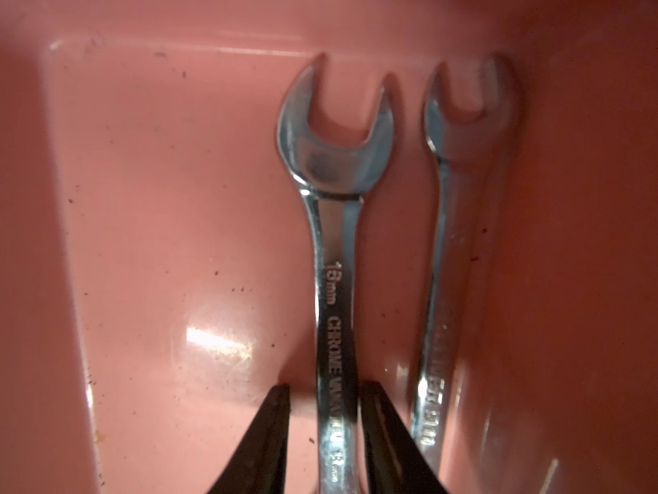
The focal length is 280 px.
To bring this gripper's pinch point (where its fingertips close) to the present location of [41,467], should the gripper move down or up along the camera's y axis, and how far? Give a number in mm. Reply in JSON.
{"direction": "down", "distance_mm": 21}

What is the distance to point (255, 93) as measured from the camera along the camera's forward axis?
8.0cm

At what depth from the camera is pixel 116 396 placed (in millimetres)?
102

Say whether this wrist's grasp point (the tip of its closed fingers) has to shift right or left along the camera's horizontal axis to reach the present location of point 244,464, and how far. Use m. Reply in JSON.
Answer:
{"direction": "left", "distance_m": 0.017}

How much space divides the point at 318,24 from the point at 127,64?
5.6 cm

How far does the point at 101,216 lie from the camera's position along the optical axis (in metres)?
0.086

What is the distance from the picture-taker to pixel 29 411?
0.285 ft

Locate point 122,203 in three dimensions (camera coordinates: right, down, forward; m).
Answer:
(-0.065, -0.013, 0.085)

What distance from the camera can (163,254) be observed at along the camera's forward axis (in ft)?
0.295

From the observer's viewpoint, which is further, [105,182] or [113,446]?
[113,446]

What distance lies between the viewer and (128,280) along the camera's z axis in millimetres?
91

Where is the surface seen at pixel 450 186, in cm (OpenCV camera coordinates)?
(3.7, -1.8, 8.6)

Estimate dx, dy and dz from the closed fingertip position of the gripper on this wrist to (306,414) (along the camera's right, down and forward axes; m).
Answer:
(-0.007, 0.010, 0.009)

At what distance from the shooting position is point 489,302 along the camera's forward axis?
0.313 ft

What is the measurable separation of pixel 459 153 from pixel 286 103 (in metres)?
0.054

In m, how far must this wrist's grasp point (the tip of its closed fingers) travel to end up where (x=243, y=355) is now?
0.032

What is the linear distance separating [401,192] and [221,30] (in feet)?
0.223

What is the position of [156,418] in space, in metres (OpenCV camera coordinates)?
(-0.066, 0.061, 0.105)

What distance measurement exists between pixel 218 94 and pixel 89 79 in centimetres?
3.7

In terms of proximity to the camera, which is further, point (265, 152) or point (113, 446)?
point (113, 446)

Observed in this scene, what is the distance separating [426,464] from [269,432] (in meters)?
0.038

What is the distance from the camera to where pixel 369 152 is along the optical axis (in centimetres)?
8.3

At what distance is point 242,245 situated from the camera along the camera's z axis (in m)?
0.091

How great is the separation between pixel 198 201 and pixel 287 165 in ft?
0.100
